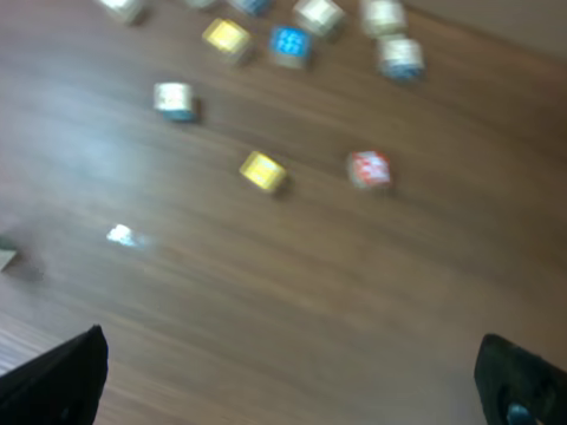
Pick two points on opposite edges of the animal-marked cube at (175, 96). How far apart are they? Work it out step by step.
Real size ~ 4.2 cm
Edges: (175, 83), (175, 121)
Apparent size = 121 - 83 = 38 px
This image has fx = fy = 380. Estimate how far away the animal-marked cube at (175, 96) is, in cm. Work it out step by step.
Depth = focal length * real size / apparent size = 380 * 4.2 / 38 = 42.0 cm
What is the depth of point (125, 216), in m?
0.434
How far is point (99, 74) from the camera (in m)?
0.457
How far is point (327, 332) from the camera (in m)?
0.423
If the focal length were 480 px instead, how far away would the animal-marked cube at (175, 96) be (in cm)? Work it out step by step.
Depth = focal length * real size / apparent size = 480 * 4.2 / 38 = 53.1 cm
